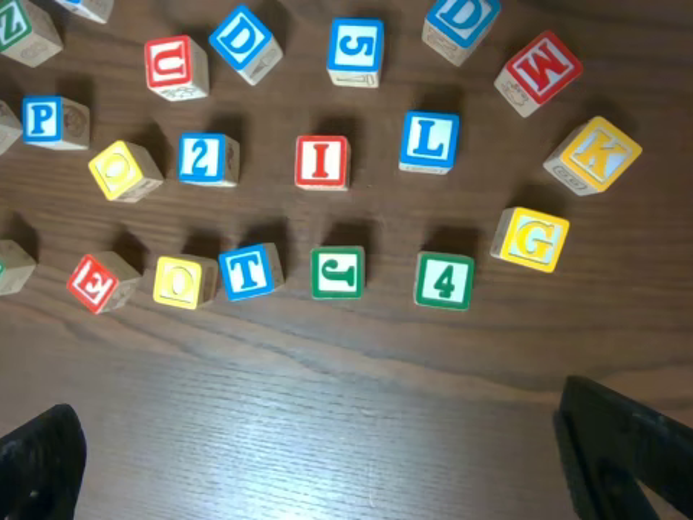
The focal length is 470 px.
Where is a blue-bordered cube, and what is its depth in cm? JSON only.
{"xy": [432, 127], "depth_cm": 26.4}
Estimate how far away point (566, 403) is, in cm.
9.2
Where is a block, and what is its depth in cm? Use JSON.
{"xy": [532, 231], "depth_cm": 25.8}
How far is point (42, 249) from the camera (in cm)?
34.9
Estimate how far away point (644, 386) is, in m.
0.280
